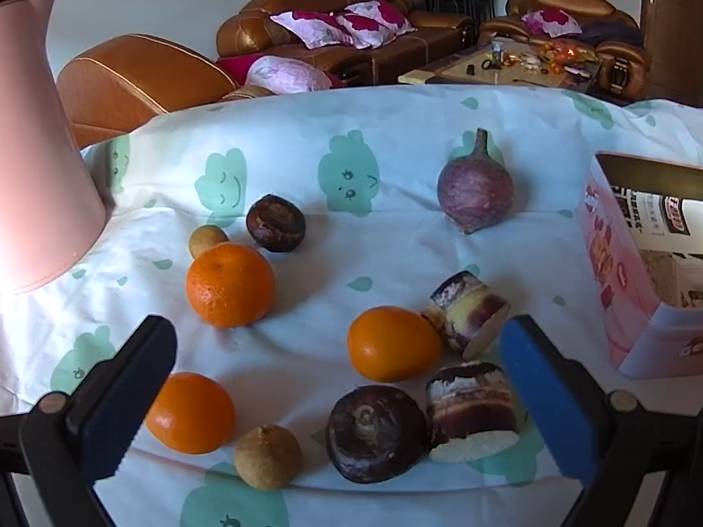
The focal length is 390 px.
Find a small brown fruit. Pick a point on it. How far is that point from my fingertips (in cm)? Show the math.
Where the fingertips would meet: pixel (336, 309), depth ≈ 13.1 cm
Small brown fruit: pixel (275, 221), depth ≈ 23.6 cm
Forward = object depth − fingertip depth = 23.6 − 13.1 = 10.5 cm
Right of the fingertips ≈ -3.7 cm
Down from the fingertips ≈ -2.6 cm
Total distance = √(forward² + right² + down²) = √(10.5² + (-3.7)² + (-2.6)²) = 11.4 cm
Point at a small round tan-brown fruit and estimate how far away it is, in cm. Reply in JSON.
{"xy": [268, 455], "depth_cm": 11.9}
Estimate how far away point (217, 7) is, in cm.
231.5
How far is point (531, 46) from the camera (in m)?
2.086
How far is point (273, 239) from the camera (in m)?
0.230
